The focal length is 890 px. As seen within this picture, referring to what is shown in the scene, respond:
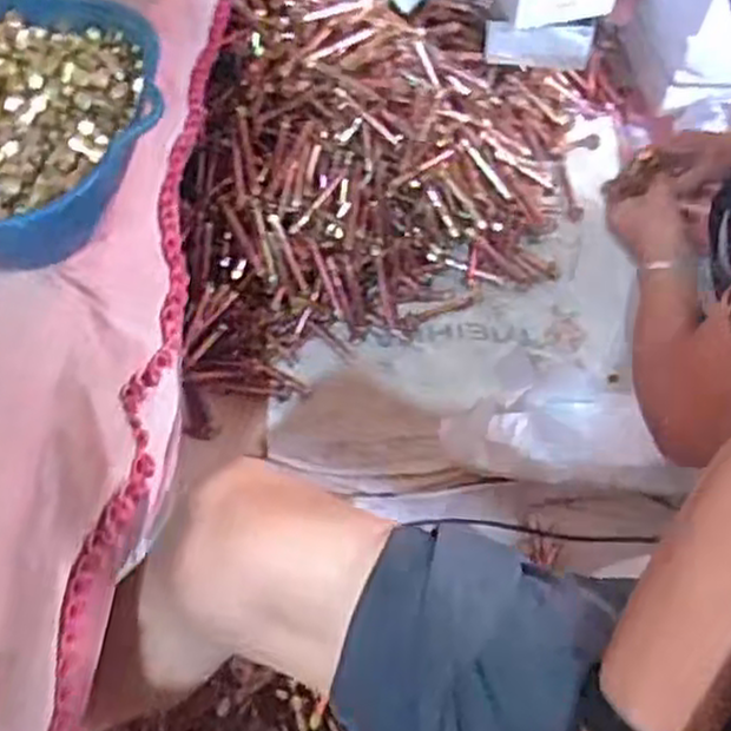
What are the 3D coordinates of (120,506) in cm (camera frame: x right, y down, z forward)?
(-16.6, 9.3, 61.0)

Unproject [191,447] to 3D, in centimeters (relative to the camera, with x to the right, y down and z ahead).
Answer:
(-19.6, 9.0, 101.2)

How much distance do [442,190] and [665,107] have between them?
0.422 metres

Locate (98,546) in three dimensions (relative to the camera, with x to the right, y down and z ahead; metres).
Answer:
(-0.177, 0.117, 0.599)

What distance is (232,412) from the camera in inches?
40.52

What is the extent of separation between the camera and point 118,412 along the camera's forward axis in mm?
632

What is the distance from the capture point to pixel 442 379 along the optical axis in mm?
1064

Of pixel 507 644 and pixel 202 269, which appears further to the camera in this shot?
pixel 202 269

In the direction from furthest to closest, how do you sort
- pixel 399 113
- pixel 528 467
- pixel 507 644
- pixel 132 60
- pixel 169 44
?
pixel 399 113 > pixel 528 467 > pixel 169 44 > pixel 132 60 > pixel 507 644

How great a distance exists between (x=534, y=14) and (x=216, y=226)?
0.480m

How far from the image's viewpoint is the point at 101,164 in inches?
21.30

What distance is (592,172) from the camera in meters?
1.231

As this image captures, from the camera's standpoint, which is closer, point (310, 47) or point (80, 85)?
point (80, 85)

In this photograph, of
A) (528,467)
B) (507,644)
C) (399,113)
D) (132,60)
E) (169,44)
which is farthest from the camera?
(399,113)

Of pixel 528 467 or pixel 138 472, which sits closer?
pixel 138 472

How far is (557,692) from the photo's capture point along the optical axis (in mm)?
532

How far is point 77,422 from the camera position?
0.544 m

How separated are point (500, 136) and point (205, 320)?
1.536 ft

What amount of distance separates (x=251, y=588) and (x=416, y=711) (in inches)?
4.89

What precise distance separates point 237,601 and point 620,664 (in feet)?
0.833

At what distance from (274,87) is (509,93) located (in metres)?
0.384

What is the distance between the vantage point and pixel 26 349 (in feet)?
1.741

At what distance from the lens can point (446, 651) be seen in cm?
55.0
